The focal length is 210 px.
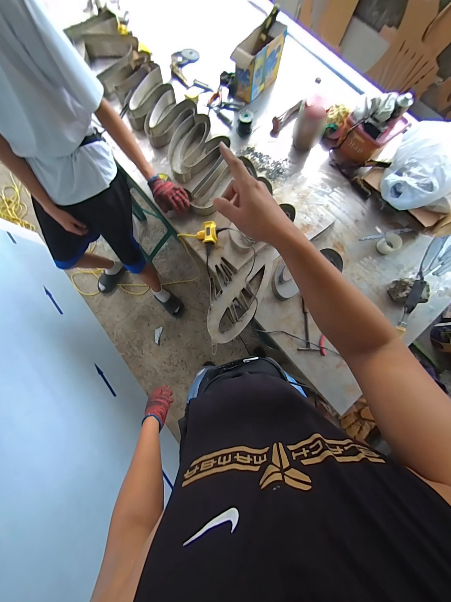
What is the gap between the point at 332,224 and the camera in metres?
0.901

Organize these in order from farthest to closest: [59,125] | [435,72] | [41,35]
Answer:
[435,72] → [59,125] → [41,35]

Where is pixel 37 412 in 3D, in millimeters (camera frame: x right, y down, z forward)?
(-677, 402, 771)

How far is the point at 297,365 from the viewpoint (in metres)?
0.778

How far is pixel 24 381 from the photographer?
870mm

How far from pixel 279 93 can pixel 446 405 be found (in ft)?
4.791

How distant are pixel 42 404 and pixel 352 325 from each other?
3.490 feet

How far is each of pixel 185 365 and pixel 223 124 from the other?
1.403 metres

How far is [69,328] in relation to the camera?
49.81 inches

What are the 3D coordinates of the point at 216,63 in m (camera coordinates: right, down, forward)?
(-0.047, -1.170, 1.057)

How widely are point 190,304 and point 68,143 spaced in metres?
1.067

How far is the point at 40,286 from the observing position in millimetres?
1302

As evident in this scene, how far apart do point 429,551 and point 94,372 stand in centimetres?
137.5

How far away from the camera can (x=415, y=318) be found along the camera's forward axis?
0.820 m

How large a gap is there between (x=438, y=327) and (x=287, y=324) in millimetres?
1394

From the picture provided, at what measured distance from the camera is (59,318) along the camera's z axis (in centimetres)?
124.5

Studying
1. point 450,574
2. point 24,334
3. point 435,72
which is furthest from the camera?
point 435,72

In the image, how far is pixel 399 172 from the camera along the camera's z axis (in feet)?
2.925

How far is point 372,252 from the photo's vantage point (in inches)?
34.96

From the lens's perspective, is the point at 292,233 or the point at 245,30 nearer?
the point at 292,233

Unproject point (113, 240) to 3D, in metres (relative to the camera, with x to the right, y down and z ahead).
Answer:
(-0.540, -0.294, 1.036)

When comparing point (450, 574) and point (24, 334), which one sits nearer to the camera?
point (450, 574)

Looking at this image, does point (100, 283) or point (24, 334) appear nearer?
point (24, 334)
